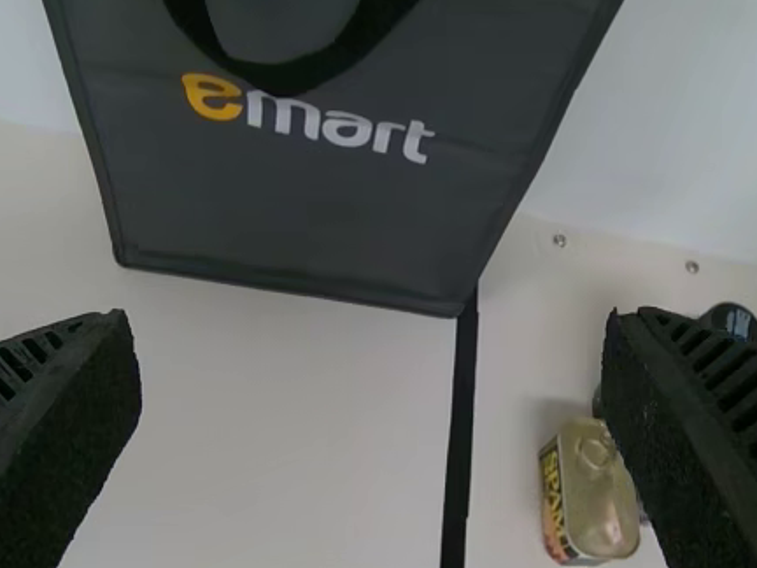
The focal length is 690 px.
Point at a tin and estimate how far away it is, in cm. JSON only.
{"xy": [591, 493], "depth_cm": 49.3}
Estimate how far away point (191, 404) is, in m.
0.516
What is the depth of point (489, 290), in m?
0.623
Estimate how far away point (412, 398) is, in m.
0.553
